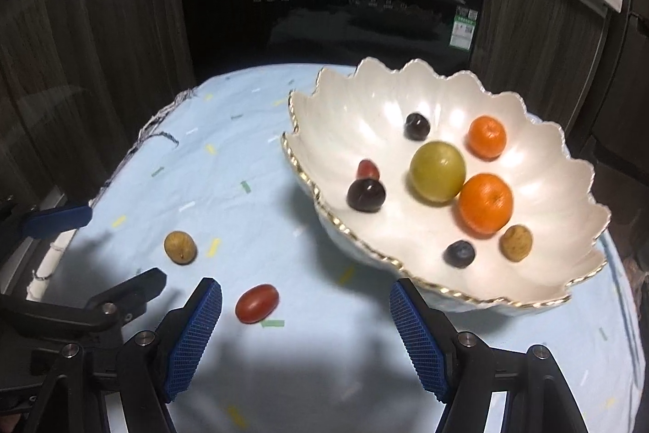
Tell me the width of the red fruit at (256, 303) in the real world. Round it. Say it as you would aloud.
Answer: Two centimetres.
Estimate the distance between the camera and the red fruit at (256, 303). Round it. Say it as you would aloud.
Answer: Sixteen centimetres.
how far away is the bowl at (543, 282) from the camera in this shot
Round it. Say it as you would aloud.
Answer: Thirteen centimetres.
